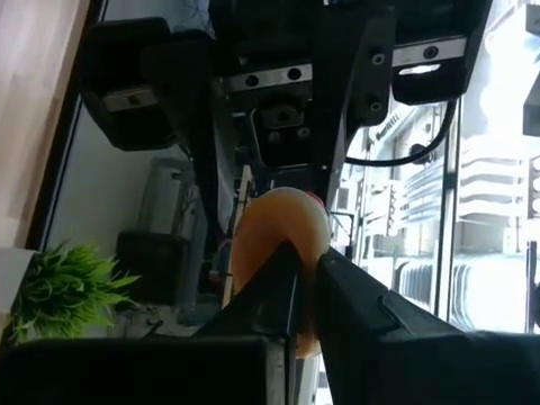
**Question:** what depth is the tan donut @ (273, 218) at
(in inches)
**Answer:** 4.1 inches.

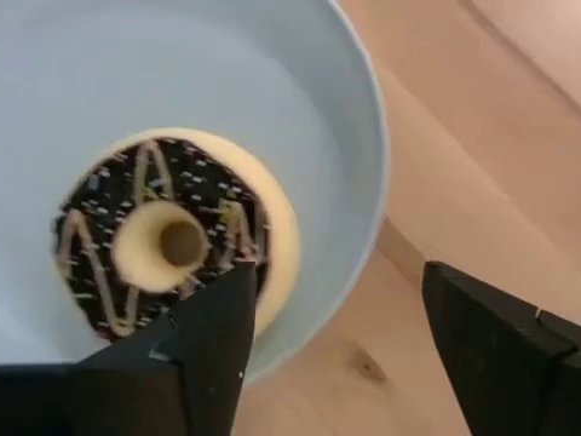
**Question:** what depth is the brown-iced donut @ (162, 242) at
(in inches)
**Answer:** 5.5 inches.

